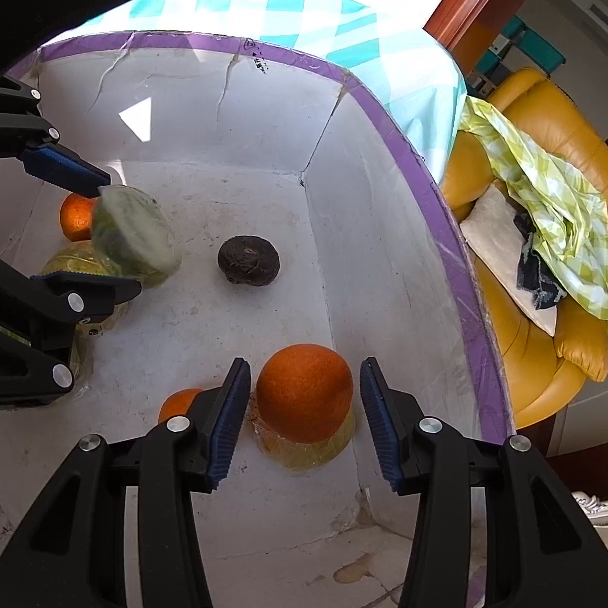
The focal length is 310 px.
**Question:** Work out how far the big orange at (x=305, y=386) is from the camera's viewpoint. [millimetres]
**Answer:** 97 millimetres

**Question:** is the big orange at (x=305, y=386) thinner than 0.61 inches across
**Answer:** no

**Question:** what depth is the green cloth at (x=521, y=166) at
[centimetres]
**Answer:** 65.2 centimetres

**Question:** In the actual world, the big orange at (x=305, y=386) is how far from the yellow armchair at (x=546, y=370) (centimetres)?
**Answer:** 84.7 centimetres

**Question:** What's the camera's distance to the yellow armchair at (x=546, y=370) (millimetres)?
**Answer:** 616 millimetres

